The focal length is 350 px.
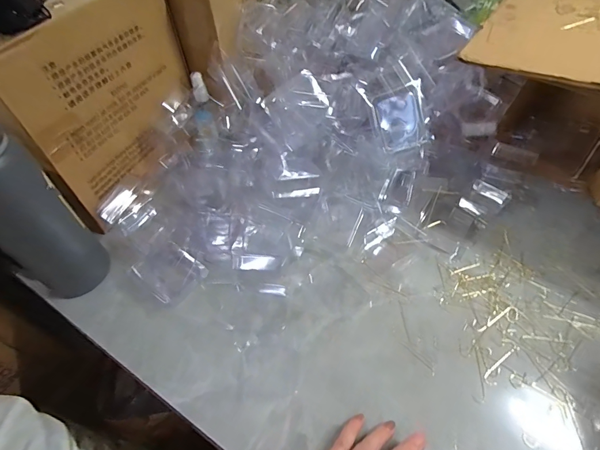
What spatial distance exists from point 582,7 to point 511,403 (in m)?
0.52

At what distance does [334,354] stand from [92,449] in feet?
1.56

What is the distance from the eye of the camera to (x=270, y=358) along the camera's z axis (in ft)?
1.36

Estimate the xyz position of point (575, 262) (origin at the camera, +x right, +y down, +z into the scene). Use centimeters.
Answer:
(38.4, 5.3, 48.9)

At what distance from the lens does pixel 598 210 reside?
0.56 metres

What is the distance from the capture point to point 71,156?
1.517 feet

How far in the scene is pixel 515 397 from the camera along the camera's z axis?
0.38 metres

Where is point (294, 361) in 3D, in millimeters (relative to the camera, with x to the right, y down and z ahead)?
(-6, 160, 411)

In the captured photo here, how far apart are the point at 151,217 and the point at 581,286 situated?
618 millimetres

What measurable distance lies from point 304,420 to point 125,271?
0.32 metres

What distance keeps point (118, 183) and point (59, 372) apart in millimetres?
410

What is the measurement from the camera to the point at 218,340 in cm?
43.1

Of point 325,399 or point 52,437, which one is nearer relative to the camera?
point 325,399

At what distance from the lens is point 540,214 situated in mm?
538

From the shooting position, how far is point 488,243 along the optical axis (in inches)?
20.20

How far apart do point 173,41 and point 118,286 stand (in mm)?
386

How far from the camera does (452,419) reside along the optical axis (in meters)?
0.37

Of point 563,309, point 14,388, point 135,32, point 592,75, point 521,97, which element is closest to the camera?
point 592,75

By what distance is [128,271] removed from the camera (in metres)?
0.50

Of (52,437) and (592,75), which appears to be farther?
(52,437)

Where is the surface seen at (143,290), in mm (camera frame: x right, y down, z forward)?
(-212, 89, 477)

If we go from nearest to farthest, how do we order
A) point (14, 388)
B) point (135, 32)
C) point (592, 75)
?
point (592, 75) < point (135, 32) < point (14, 388)

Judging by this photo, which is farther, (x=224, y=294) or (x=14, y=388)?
(x=14, y=388)
